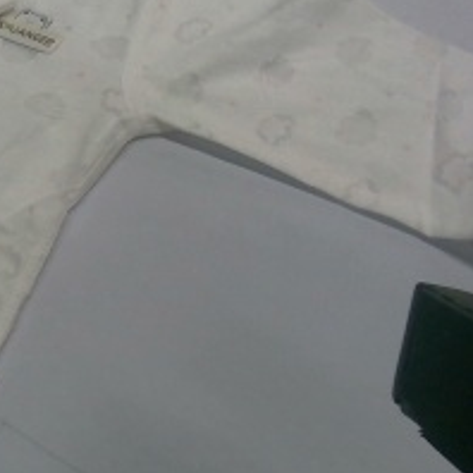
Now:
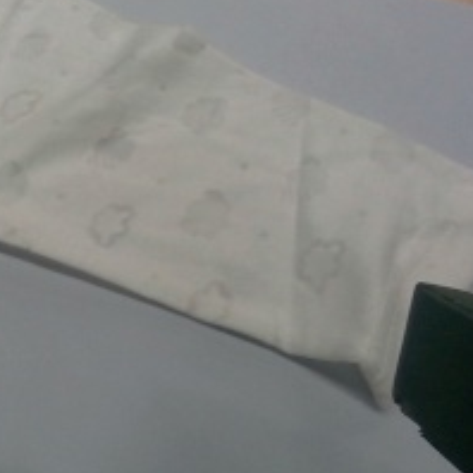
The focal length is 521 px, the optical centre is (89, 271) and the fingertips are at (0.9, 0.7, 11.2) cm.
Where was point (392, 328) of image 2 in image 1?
out of view
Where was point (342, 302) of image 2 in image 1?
out of view
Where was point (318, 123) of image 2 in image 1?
[455, 65]
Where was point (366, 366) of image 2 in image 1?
out of view
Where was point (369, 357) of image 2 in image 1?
out of view
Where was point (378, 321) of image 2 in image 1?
out of view
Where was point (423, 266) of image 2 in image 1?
out of view
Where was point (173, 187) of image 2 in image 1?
[328, 105]
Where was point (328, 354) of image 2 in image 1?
[467, 235]
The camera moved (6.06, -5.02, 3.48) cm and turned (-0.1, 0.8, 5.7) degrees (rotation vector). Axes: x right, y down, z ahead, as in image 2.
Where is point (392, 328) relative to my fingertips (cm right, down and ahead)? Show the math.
Match in image 1: out of view, so can't triangulate
Estimated depth ~ 15.1 cm
Right of the camera = (x - centre x) * depth / focal length = (392 - 89) * 15.1 / 521 = 8.8 cm
Down from the camera = (y - centre y) * depth / focal length = (328 - 271) * 15.1 / 521 = 1.7 cm
Offset = (right, down, depth) - fingertips = (8.8, 1.7, 15.1) - (0.9, 0.7, 11.2) = (7.9, 1.0, 3.9) cm
If I closed now, would that point be between the fingertips? no
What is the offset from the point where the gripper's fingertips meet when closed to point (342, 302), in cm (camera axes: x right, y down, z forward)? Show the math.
Match in image 1: out of view, so can't triangulate
Estimated depth ~ 15.7 cm
Right of the camera = (x - centre x) * depth / focal length = (342 - 89) * 15.7 / 521 = 7.6 cm
Down from the camera = (y - centre y) * depth / focal length = (302 - 271) * 15.7 / 521 = 0.9 cm
Offset = (right, down, depth) - fingertips = (7.6, 0.9, 15.7) - (0.9, 0.7, 11.2) = (6.7, 0.2, 4.5) cm
If I closed now, would that point be between the fingertips? no
